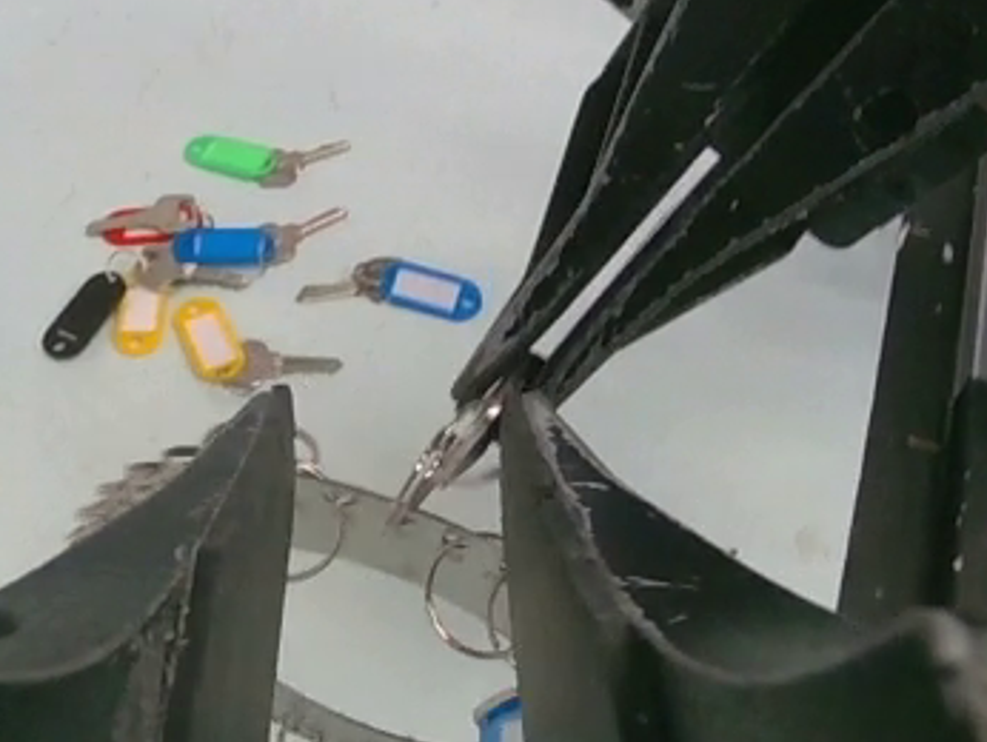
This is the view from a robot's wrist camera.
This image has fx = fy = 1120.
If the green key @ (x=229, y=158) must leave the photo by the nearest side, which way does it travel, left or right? left
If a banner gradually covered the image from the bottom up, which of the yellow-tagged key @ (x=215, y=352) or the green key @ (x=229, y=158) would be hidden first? the yellow-tagged key
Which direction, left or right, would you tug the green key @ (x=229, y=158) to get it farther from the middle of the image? left
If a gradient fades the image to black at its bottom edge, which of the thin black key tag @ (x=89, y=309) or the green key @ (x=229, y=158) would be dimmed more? the thin black key tag
